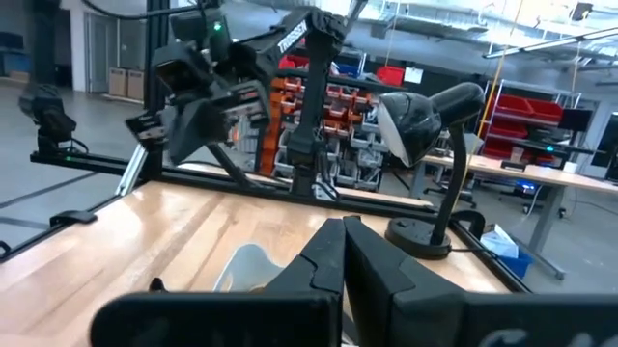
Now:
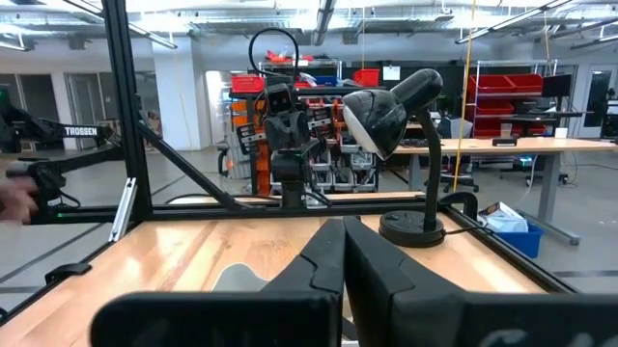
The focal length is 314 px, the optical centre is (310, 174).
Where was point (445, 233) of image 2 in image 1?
[451, 250]
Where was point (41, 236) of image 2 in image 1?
[37, 172]
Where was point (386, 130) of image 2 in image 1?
[419, 137]
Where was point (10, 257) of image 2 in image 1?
[4, 187]
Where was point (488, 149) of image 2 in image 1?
[495, 170]
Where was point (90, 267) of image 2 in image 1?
[95, 218]
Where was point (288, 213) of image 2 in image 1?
[296, 199]
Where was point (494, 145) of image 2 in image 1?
[503, 167]
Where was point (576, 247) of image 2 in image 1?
[561, 281]
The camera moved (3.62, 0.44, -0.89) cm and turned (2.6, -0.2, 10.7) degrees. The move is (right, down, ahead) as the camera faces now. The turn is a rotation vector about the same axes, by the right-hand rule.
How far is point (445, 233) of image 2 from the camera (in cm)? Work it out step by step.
Same point in image 1: (451, 250)
Lens distortion: small
Without the rotation = (451, 250) rotated by (-2.6, 0.2, -10.7) degrees = (467, 237)
Disparity in x = 467 - 445 = 22 px
Pixels from centre = 467 - 310 = 157 px
Depth = (focal length · move right - pixels from centre · move ahead) / disparity = (314 · 3.62 - 157 · (-0.89)) / 22 = (1136.68 - (-139.73)) / 22 = 1276.41 / 22 = 58.0 cm
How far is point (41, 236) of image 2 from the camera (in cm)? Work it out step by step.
Same point in image 1: (37, 172)
Lens distortion: small
Without the rotation = (37, 172) rotated by (-2.6, 0.2, -10.7) degrees = (43, 237)
Disparity in x = 43 - 41 = 2 px, too small to triangulate
Depth ≈ 270.9 cm
